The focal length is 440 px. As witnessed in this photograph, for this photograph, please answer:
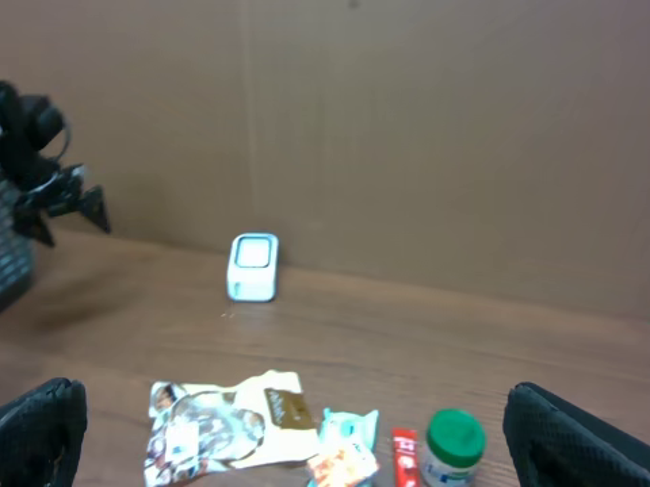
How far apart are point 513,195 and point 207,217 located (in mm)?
623

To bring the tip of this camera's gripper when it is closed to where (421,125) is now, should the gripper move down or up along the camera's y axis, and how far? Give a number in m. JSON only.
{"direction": "up", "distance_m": 0.237}

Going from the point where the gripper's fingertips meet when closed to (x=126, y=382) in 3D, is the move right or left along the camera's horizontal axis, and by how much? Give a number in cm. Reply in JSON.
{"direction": "left", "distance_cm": 31.0}

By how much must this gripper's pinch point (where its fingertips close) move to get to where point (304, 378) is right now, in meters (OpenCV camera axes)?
(-0.028, 0.180, 0.606)

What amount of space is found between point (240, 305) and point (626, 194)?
693 millimetres

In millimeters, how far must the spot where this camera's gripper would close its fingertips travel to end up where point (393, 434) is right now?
574

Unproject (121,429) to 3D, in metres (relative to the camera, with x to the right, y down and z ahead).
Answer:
(-0.290, 0.265, 0.606)

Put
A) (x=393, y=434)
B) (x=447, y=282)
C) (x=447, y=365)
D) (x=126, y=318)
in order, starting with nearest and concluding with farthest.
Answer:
1. (x=393, y=434)
2. (x=447, y=365)
3. (x=126, y=318)
4. (x=447, y=282)

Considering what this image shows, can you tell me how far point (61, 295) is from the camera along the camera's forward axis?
0.867m

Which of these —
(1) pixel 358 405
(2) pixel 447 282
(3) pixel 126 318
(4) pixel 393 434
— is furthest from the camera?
(2) pixel 447 282

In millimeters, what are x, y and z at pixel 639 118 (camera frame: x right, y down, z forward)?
(467, -187, 678)

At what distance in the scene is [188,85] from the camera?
82.8cm

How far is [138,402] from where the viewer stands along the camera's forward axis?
0.648 m

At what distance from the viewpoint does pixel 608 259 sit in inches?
31.42

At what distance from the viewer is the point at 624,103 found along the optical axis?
0.674 m

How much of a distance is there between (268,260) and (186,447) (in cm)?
39.0

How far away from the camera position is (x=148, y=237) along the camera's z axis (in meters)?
1.058

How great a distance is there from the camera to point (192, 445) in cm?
55.7

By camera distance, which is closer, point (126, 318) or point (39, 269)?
point (126, 318)

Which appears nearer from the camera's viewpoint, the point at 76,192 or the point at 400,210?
the point at 76,192

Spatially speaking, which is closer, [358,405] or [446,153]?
[358,405]

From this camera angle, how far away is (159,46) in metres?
0.804

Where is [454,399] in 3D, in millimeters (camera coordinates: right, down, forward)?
(193, 234, 670)

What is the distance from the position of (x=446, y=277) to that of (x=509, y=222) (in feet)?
0.544

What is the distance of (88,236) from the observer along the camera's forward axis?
3.540 feet

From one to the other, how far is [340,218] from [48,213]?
0.518m

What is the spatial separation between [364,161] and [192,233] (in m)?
0.446
